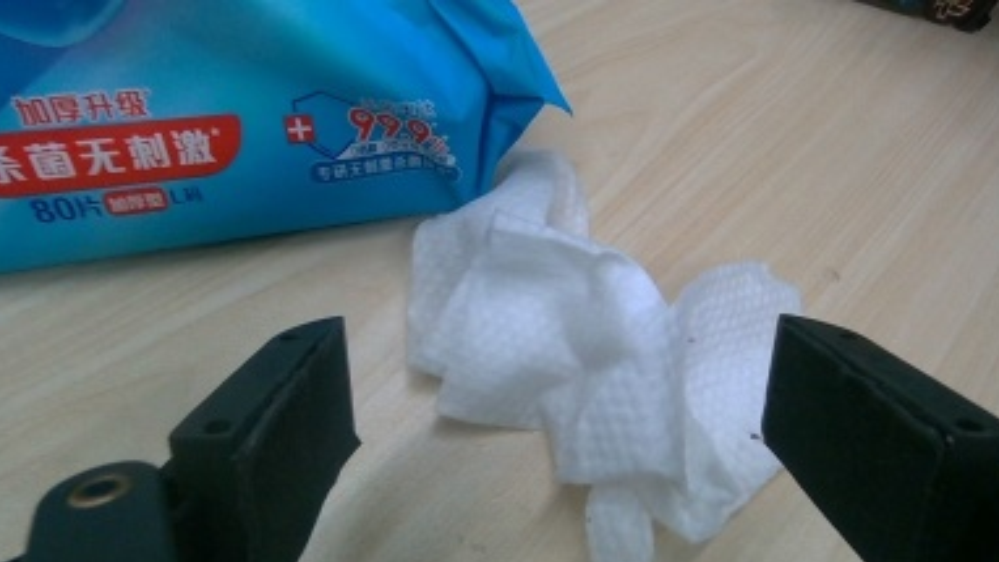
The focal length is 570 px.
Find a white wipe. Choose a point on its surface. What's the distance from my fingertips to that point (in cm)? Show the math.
Where the fingertips would meet: at (550, 351), depth ~ 11.4 cm
White wipe: at (560, 351), depth ~ 14.3 cm
Forward = object depth - fingertip depth = 14.3 - 11.4 = 2.9 cm
Right of the fingertips ~ 0.5 cm
Down from the fingertips ~ 0.2 cm
Total distance = sqrt(forward**2 + right**2 + down**2) = sqrt(2.9**2 + 0.5**2 + 0.2**2) = 2.9 cm
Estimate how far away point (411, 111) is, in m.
0.137
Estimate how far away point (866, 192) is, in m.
0.213
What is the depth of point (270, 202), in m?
0.148
